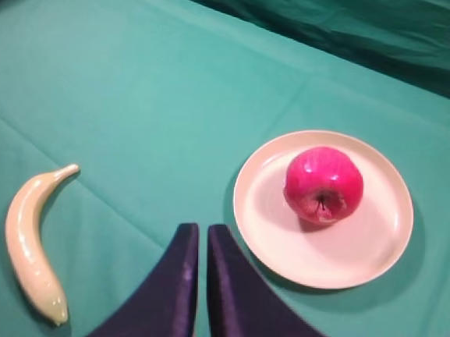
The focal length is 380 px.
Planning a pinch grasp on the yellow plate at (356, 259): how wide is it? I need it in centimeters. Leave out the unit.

18.8

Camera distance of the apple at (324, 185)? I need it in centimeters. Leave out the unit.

37.2

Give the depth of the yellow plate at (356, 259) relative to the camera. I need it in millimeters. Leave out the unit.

399

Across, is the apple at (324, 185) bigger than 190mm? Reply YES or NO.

NO

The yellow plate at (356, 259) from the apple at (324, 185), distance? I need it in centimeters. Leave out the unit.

9.3

